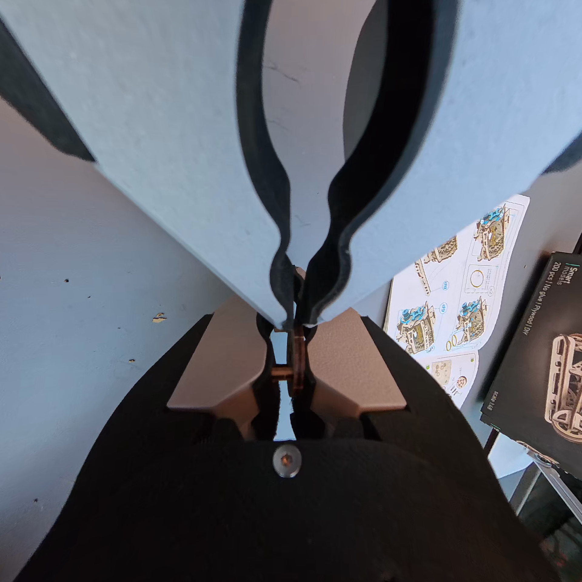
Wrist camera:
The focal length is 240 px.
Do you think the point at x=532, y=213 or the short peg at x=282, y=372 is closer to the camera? the short peg at x=282, y=372
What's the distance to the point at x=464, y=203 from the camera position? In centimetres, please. 3.7 centimetres
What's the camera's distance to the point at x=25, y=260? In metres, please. 0.108 metres
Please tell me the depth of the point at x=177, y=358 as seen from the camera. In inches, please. 3.1 inches
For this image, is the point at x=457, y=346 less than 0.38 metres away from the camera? yes
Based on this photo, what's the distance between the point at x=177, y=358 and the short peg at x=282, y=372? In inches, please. 1.4 inches
